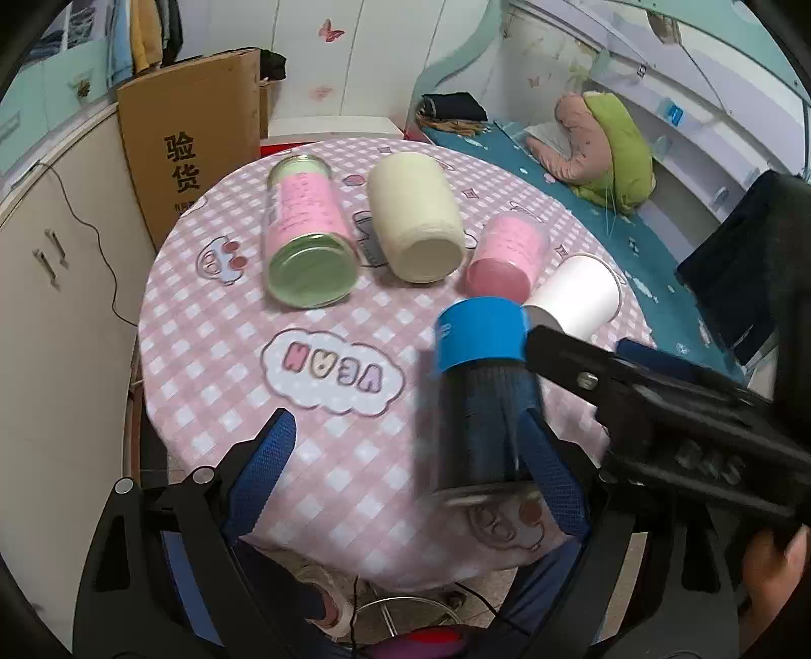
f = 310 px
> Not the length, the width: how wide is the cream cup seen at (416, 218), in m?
I'd put it at 0.072 metres.
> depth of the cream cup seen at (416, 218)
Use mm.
About 218 millimetres.
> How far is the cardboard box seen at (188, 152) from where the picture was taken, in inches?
Looks like 27.0 inches.
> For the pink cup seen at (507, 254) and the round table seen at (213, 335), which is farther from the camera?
The pink cup is deeper.
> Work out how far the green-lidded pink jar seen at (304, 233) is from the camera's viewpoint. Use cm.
18.0 centimetres or so.
